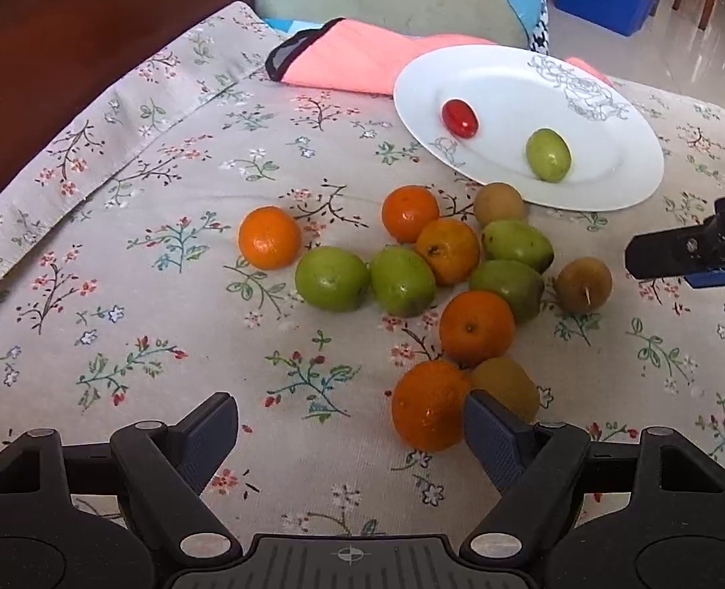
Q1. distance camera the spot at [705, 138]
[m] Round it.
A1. About 0.37 metres.

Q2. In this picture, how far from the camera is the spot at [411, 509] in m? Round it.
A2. About 0.17 metres.

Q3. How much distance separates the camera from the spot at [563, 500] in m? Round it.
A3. About 0.07 metres.

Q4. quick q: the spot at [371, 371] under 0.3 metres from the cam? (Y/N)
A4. Y.

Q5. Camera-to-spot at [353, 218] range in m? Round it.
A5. About 0.27 metres.

